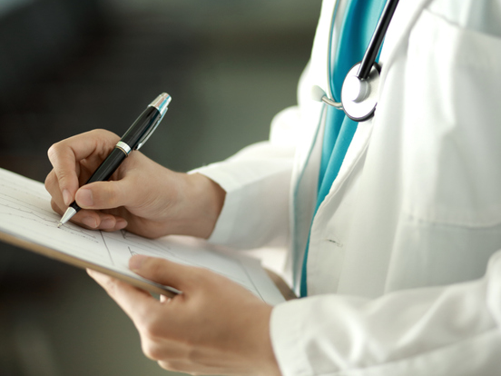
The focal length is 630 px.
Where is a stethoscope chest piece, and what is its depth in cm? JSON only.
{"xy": [360, 94], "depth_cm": 42.8}
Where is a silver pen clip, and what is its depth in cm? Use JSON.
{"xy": [162, 110], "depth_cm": 50.3}
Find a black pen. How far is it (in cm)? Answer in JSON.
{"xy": [126, 145], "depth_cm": 47.1}
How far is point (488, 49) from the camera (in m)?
0.37
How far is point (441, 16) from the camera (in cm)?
38.5
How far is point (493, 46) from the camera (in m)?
0.37
